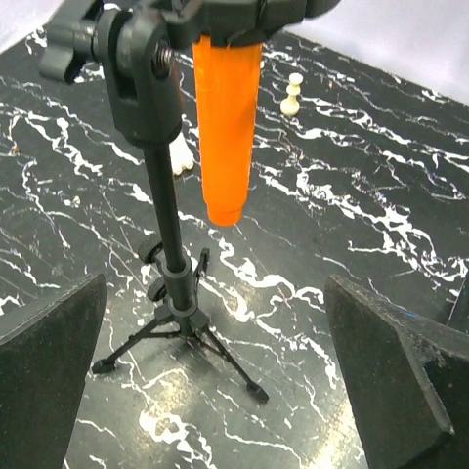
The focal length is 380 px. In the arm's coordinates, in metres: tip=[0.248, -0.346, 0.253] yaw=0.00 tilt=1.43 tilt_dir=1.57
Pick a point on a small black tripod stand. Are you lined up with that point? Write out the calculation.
Small black tripod stand: at (130, 43)
Spot straight below the gripper: (209, 392)
Offset right in the image: about -0.025 m
Offset up in the image: about 0.033 m
Image right, in the arm's axes = (cos(yaw), sin(yaw)) = (cos(0.00), sin(0.00)) = (1.000, 0.000)
Image up, in the arm's axes = (-sin(yaw), cos(yaw)) = (0.000, 1.000)
Move = offset right * image right + offset up * image up = -0.025 * (1.000, 0.000) + 0.033 * (0.000, 1.000) = (-0.025, 0.033) m
Goal = tip + move = (0.248, -0.346) + (-0.025, 0.033) = (0.223, -0.313) m
Length of the move = sqrt((-0.025)^2 + 0.033^2) = 0.041 m
Lined up (within 0.02 m)? 0.041 >= 0.02, so no
